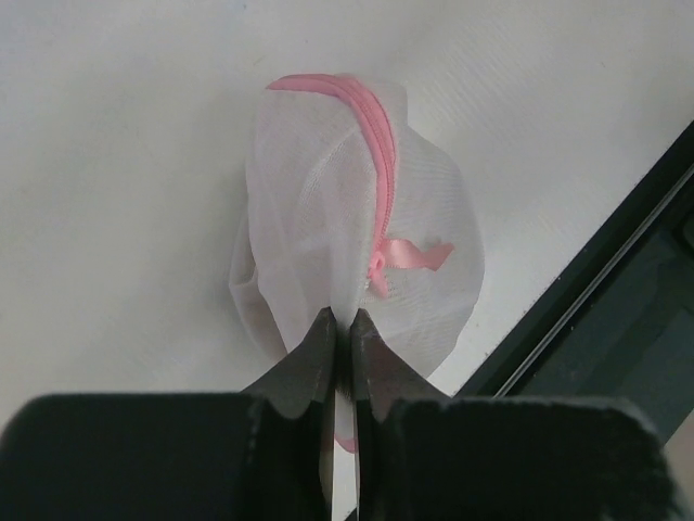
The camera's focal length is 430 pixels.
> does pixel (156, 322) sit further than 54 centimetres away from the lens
nope
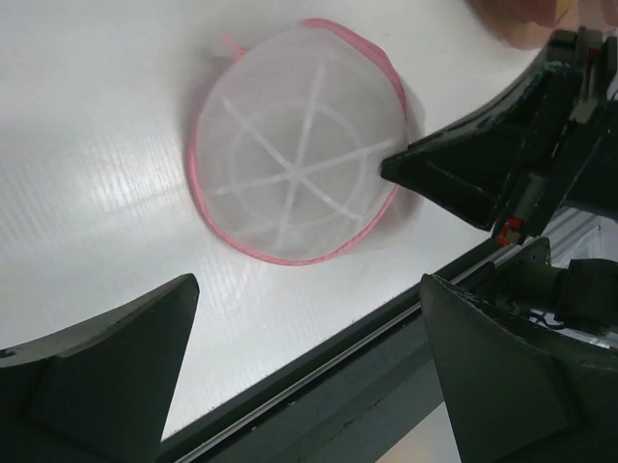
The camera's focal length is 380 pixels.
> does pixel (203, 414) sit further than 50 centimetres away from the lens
nope
